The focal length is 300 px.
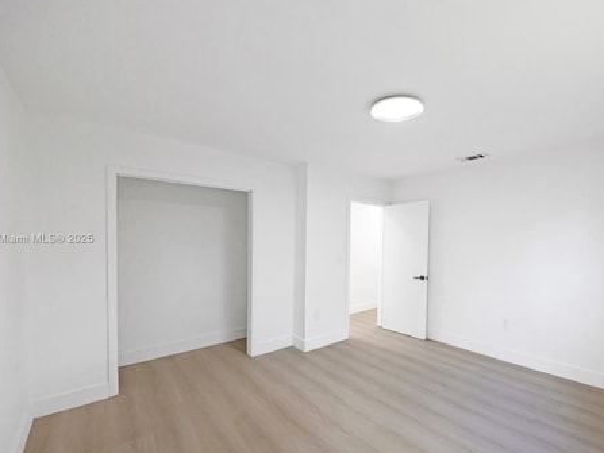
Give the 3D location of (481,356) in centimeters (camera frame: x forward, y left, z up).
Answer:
(335, -232, -166)

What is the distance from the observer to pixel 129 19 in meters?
1.60

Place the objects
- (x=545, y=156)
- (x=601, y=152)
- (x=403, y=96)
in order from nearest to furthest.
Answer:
(x=403, y=96), (x=601, y=152), (x=545, y=156)

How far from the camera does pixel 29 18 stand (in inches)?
66.5

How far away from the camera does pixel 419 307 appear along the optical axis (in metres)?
4.17

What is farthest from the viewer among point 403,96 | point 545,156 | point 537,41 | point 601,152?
point 545,156

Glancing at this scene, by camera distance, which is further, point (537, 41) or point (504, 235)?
point (504, 235)

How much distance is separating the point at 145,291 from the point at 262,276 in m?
1.41

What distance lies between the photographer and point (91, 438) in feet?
7.99

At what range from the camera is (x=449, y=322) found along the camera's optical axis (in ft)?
12.6

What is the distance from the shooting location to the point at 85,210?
9.92 feet

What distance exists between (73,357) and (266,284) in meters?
1.89

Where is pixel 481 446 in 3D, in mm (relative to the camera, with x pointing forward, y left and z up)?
(1859, -1305, -1590)

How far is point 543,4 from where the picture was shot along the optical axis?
1.13 meters

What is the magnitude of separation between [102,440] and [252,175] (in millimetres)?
2781

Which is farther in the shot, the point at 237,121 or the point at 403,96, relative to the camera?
the point at 237,121

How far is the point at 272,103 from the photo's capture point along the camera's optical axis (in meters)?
2.35

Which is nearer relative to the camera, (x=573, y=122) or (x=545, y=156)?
(x=573, y=122)

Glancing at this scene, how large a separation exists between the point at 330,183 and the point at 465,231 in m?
1.98

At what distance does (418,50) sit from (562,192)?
259 cm

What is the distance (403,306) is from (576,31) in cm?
389

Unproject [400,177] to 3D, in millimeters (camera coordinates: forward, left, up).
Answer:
(4652, -1671, 786)

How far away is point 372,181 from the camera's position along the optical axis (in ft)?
15.3
